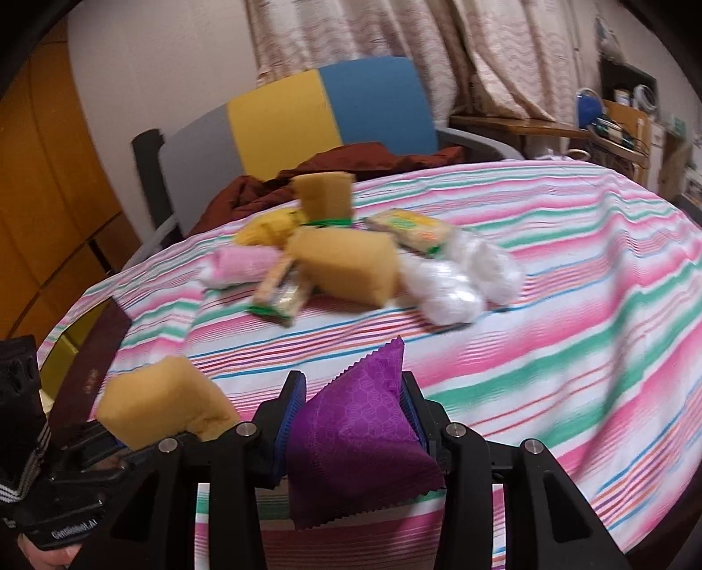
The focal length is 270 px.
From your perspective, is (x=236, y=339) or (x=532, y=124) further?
(x=532, y=124)

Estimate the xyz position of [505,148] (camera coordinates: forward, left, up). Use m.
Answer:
(0.549, -0.423, 0.430)

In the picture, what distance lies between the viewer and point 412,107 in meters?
0.799

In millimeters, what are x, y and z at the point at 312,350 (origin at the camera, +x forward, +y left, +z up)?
(189, 26, -31)

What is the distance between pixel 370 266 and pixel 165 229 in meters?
1.072

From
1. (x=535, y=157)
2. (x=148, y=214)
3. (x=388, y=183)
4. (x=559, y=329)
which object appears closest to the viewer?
(x=559, y=329)

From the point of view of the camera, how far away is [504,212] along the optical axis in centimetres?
27.5

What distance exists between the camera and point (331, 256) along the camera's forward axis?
7.02 inches

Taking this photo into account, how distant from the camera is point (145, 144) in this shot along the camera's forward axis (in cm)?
81.6

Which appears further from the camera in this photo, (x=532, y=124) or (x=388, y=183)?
(x=532, y=124)

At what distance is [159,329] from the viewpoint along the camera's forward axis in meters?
0.262

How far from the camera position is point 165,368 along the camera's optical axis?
10.8 centimetres

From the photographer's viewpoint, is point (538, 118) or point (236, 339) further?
point (538, 118)

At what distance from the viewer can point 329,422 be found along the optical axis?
8.2cm

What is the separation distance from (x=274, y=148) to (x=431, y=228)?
2.837 ft

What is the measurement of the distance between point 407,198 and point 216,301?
0.284m

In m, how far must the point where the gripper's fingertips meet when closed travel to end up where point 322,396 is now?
0.035

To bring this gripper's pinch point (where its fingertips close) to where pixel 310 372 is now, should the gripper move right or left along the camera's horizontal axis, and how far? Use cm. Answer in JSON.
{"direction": "left", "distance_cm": 2.6}

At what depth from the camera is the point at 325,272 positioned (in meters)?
0.188

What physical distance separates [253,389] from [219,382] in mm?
34

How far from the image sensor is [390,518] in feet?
0.318

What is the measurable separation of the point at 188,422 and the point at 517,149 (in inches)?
43.41

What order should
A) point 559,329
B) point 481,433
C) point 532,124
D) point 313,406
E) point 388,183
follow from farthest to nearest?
1. point 532,124
2. point 388,183
3. point 559,329
4. point 481,433
5. point 313,406

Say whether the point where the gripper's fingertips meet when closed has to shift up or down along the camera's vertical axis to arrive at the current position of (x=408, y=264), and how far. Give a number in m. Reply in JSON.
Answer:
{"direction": "up", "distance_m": 0.067}

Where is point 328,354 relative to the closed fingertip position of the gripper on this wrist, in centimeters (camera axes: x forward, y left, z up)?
(5.3, 1.5, 0.4)

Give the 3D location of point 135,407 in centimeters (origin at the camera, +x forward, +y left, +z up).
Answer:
(9.0, 10.0, -4.7)

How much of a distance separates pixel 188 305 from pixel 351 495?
308mm
